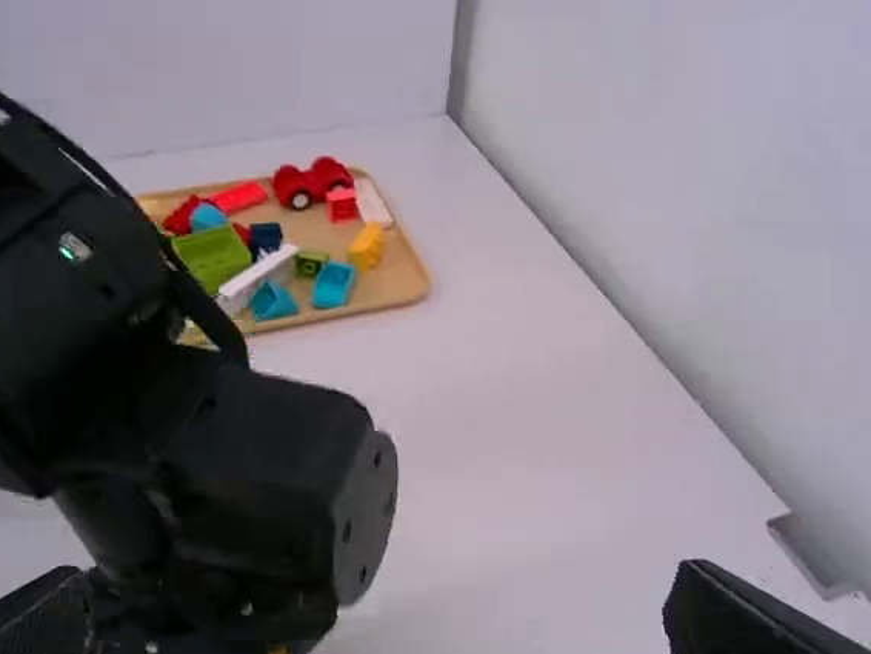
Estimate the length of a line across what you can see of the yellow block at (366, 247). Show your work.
Real size ≈ 5.1 cm
Edges: (366, 223), (366, 268)
Size in the image = 268 - 223 = 45 px
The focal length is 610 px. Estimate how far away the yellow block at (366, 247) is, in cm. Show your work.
Distance from the camera = focal length · real size / size in the image = 610 · 5.1 / 45 = 69.1 cm
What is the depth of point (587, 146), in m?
0.665
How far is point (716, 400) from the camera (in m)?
0.559
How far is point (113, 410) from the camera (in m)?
0.187
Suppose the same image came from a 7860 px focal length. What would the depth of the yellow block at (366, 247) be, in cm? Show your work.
Distance from the camera = focal length · real size / size in the image = 7860 · 5.1 / 45 = 890.8 cm
